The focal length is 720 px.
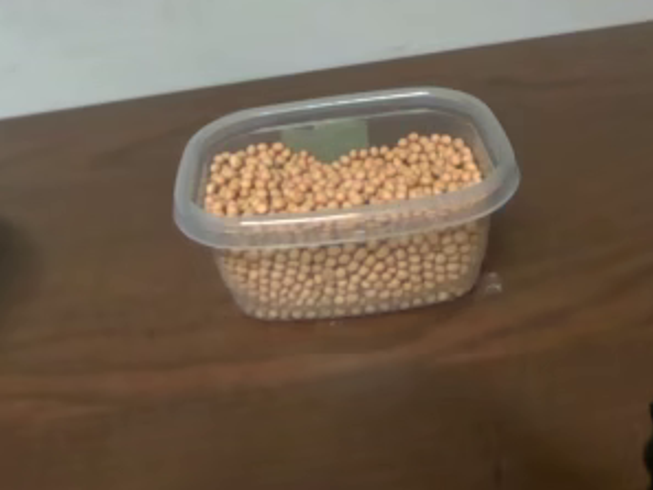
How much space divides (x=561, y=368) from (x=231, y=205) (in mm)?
163

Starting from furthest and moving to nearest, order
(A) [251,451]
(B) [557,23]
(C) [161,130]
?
(B) [557,23] → (C) [161,130] → (A) [251,451]

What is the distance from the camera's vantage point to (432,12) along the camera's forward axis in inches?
23.10

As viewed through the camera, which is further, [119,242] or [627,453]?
[119,242]

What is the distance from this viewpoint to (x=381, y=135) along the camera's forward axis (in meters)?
0.386

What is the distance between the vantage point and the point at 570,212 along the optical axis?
0.404m

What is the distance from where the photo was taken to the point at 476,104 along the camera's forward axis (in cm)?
36.9

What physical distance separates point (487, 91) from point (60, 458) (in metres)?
0.390

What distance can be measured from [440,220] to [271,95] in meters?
0.310

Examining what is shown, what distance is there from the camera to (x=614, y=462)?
0.907 feet

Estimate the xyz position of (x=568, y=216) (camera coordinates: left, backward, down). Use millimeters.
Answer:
(-133, -402, -17)

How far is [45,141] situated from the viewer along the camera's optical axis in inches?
22.32

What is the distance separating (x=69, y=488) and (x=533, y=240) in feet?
0.839

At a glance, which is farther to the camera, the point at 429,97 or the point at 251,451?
the point at 429,97

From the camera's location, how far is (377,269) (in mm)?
327

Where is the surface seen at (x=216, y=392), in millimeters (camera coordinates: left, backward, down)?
(50, -329, 66)

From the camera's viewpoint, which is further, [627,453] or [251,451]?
[251,451]

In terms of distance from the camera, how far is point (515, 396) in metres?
0.307

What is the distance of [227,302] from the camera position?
378 mm

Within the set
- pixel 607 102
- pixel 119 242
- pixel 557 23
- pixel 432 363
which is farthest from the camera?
pixel 557 23

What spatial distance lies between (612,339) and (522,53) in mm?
328

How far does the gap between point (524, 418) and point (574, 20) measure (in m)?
0.426

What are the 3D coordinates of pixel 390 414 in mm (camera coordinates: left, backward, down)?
(-26, -307, 70)
